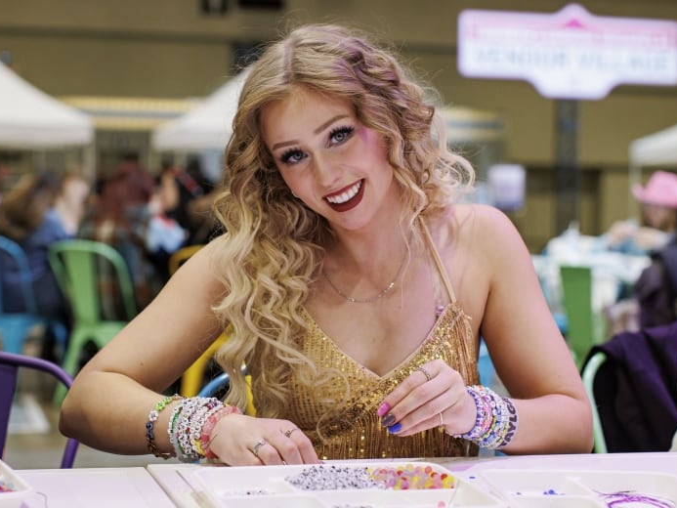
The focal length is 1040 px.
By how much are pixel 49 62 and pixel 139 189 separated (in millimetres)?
7295

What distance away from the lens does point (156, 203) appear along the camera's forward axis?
896 centimetres

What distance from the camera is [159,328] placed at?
1879 millimetres

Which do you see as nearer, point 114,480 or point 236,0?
point 114,480

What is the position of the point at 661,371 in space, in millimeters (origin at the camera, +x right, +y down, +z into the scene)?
(621, 226, 2001)

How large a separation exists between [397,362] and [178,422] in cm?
46

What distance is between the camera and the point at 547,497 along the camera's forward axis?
122 cm

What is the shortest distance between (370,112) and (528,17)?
386 inches

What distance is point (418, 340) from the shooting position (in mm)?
1905

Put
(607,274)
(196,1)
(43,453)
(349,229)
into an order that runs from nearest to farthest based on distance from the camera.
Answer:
(349,229) → (43,453) → (607,274) → (196,1)

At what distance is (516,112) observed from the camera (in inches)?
597

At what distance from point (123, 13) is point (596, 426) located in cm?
1235

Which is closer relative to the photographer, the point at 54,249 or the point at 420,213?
the point at 420,213

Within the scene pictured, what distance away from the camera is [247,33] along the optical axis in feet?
43.3

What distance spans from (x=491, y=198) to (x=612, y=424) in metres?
12.3

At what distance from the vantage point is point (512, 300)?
1912 mm

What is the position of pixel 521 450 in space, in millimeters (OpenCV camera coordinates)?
(295, 318, 1681)

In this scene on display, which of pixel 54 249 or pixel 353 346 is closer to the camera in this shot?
pixel 353 346

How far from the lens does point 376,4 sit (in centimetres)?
1416

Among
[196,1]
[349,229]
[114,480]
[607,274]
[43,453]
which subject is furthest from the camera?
[196,1]

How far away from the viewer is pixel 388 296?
1961 millimetres

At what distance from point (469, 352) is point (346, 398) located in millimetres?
251

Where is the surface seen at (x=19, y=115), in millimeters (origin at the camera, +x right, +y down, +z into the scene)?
(-2515, -1088, 8192)
